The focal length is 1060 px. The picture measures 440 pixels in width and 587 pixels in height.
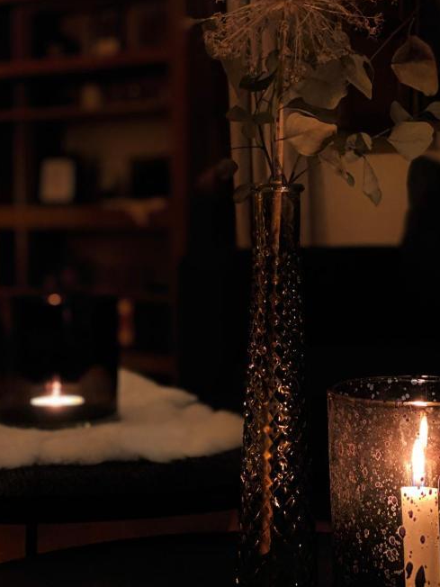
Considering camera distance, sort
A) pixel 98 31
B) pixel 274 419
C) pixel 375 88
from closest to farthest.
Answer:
pixel 274 419 → pixel 375 88 → pixel 98 31

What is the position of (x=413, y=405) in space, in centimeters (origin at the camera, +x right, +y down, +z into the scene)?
(11, 6, 60)

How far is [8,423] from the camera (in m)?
1.16

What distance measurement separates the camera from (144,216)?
13.9 ft

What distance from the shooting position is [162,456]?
983 mm

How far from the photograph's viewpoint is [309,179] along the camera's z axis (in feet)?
5.79

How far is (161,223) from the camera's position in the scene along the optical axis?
4.18 metres

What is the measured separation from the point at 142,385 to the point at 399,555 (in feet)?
2.57

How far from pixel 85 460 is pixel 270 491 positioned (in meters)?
0.29

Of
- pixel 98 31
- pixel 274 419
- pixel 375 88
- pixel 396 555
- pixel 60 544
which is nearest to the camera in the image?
pixel 396 555

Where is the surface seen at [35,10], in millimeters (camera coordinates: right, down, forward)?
(-800, -1228, 4648)

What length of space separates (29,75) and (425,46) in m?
4.02

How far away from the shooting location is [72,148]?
485 centimetres

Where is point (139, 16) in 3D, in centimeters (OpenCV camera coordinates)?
(-33, -112, 435)

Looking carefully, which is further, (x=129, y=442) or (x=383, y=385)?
(x=129, y=442)

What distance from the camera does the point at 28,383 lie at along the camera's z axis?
115cm

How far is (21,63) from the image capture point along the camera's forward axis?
4546 mm

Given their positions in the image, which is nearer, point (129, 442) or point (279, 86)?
point (279, 86)

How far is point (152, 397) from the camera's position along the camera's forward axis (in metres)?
1.30

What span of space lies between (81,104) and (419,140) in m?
4.04

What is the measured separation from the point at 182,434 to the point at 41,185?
12.5 ft

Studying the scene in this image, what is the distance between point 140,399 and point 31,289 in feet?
11.5

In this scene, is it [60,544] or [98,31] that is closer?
[60,544]
